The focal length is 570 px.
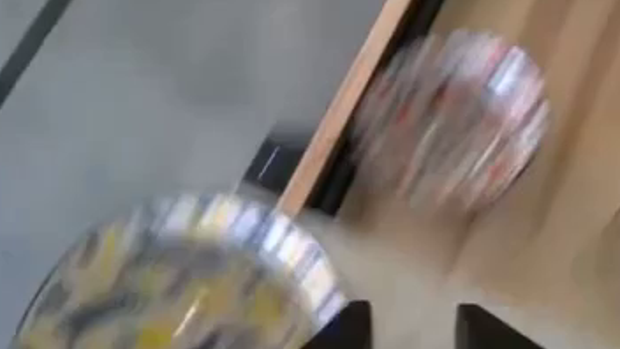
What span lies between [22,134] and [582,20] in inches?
61.42

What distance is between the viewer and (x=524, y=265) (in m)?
0.380

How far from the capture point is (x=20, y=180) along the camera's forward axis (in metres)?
1.593

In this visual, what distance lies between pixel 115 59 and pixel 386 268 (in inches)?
57.07

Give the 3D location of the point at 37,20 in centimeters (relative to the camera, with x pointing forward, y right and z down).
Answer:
(179.2, -77.9, -43.9)

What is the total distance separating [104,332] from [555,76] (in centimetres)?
36.3

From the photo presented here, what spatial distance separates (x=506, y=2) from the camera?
18.17 inches

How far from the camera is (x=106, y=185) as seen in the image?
152.5 centimetres

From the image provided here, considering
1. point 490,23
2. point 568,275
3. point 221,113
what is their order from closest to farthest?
point 568,275 < point 490,23 < point 221,113

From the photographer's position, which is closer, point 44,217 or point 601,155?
point 601,155

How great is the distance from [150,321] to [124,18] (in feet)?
5.387

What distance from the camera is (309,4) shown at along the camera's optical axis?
5.253 ft

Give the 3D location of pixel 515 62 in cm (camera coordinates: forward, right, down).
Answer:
(38.2, 13.9, -7.5)

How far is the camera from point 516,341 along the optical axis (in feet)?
0.268

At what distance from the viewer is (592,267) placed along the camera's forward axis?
368 mm

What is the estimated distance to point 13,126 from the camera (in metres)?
1.668

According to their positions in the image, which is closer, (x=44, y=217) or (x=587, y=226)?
(x=587, y=226)

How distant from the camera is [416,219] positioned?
0.412 metres

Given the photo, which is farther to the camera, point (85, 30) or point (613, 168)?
point (85, 30)

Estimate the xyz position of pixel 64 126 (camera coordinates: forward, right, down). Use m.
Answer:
(1.629, -0.653, -0.124)

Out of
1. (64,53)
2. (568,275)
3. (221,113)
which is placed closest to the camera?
(568,275)

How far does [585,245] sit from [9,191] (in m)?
1.556

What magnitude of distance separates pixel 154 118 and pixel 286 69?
14.59 inches
